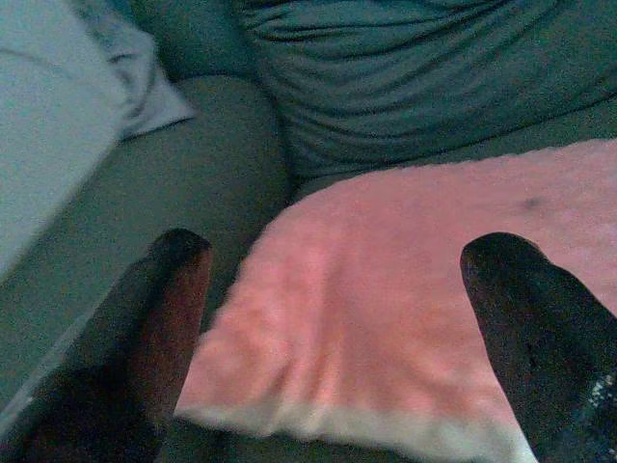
1. Please tell me the depth of pixel (69, 143) as seen from the camera. Report lengths in cm.
35.2
2. What's the distance to pixel (537, 102) from the camera position (cm)?
43.9
3. Which has the larger distance to the camera, pixel (435, 313) or pixel (160, 29)?
pixel (160, 29)
4. If I'm looking through this camera, how far away is pixel (154, 268) (cm)?
7.7
